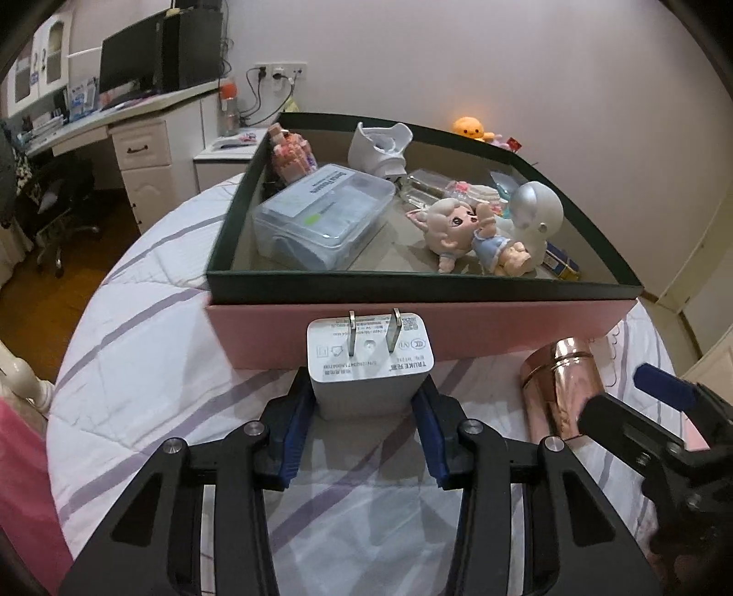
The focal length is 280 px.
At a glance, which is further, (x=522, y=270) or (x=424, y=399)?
(x=522, y=270)

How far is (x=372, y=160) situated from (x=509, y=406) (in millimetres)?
213

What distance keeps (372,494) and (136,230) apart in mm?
1713

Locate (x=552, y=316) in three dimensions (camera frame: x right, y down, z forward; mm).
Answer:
(99, 8, 120)

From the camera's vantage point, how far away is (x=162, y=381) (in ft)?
0.339

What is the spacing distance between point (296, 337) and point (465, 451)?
0.071 m

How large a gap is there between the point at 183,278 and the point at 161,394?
7.4 cm

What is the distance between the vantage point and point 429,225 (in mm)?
170

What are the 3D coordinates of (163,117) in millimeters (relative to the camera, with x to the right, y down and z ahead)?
(-651, -609, 615)

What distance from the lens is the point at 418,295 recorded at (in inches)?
3.82

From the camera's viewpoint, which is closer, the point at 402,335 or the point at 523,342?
the point at 402,335

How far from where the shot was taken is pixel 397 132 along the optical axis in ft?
0.757

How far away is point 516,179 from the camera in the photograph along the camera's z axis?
0.908 feet

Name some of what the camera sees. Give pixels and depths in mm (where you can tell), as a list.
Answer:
- monitor [128, 64]
- clear plastic case [321, 220]
- pink brick model [291, 154]: 175 mm
- doll [467, 234]: 159 mm
- white wall charger [369, 367]: 84 mm
- pink box [504, 326]: 119 mm

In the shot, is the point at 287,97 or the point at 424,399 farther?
the point at 287,97

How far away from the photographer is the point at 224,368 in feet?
0.378

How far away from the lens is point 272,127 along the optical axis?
0.173m

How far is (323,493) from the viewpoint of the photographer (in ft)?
0.292
